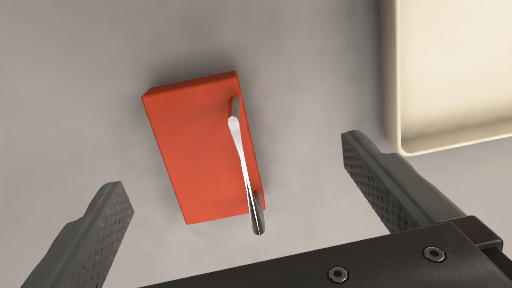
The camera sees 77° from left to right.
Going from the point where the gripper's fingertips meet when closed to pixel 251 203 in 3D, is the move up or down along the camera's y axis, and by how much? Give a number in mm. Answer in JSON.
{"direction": "down", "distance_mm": 19}

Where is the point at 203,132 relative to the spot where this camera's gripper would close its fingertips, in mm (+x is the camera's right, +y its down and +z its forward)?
(-23, -22, 42)

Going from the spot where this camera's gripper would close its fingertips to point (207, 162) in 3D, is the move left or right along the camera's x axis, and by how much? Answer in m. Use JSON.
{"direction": "left", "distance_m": 0.022}

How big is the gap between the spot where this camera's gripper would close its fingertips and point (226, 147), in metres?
0.050

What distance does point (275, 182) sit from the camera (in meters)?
0.250

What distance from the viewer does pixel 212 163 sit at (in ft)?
0.708

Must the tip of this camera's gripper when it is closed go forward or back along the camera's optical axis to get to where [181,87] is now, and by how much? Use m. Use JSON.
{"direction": "forward", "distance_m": 0.031}

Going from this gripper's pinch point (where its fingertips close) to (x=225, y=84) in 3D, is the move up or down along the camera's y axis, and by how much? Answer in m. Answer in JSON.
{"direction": "up", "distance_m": 0.051}

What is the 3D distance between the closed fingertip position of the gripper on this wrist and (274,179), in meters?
0.090

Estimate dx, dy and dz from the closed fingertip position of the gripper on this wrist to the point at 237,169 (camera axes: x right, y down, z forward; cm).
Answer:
(-0.2, 0.2, 5.5)

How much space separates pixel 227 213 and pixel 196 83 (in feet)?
0.314

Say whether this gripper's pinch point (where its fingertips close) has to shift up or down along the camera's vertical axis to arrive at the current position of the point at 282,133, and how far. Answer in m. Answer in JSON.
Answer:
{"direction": "up", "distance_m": 0.022}

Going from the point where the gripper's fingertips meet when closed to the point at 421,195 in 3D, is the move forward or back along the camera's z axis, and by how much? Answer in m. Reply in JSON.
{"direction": "back", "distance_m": 0.060}

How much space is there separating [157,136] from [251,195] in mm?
73

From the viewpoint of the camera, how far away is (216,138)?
0.208m

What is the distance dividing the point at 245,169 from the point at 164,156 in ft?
0.213

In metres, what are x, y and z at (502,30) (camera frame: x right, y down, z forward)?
(0.159, -0.073, 0.208)

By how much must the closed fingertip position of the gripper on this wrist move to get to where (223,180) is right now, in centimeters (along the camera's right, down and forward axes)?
(-1.2, 1.0, 5.8)

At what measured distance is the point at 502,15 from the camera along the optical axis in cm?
20.4

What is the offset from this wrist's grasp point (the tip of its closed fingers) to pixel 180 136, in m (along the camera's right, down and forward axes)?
(-0.038, -0.020, 0.043)
